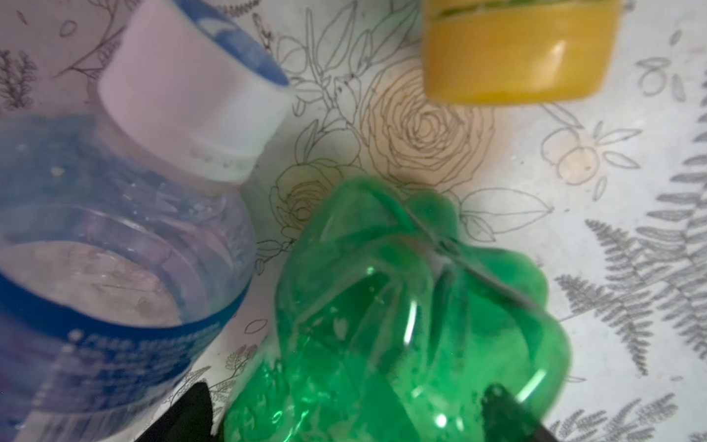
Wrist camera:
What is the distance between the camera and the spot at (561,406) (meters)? 0.126 meters
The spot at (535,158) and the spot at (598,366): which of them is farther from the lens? The spot at (598,366)
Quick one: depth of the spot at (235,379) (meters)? 0.140 meters
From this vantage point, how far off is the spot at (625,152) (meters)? 0.092 meters
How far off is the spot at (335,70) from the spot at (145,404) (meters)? 0.090 meters
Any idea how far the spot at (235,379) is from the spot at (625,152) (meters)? 0.156 meters
